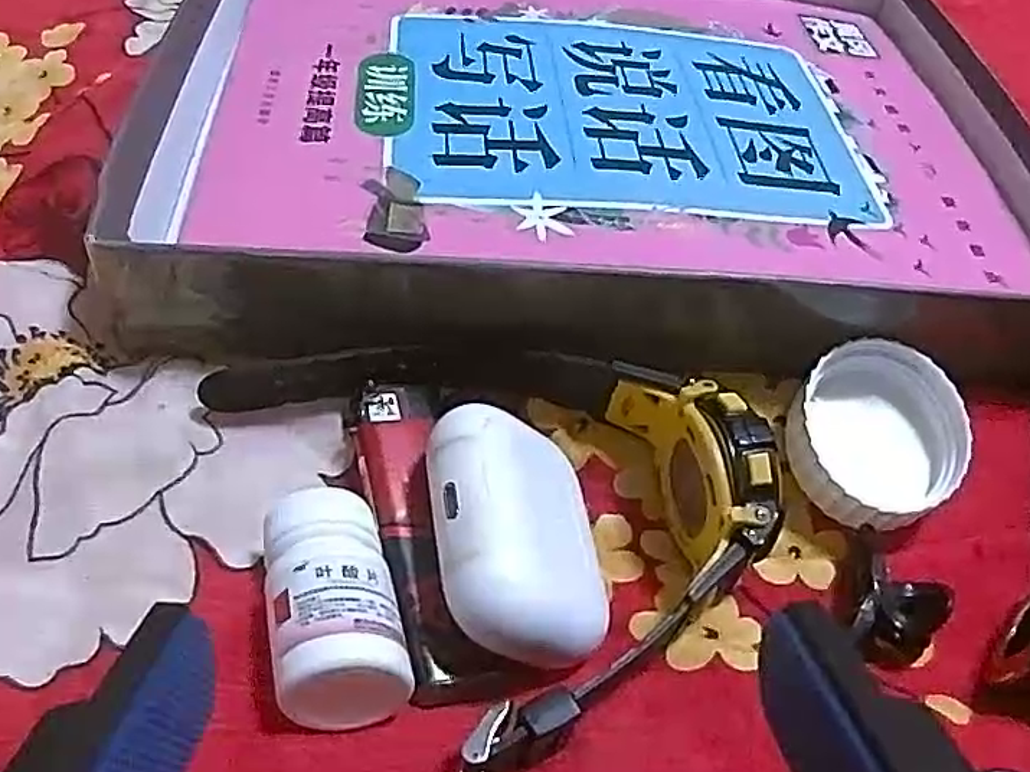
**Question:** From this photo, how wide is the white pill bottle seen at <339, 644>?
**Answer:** 2.6 centimeters.

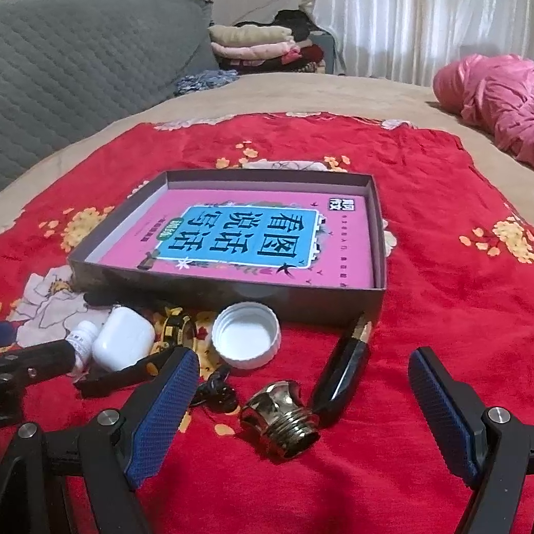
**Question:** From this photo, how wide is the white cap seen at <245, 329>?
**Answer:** 5.1 centimeters.

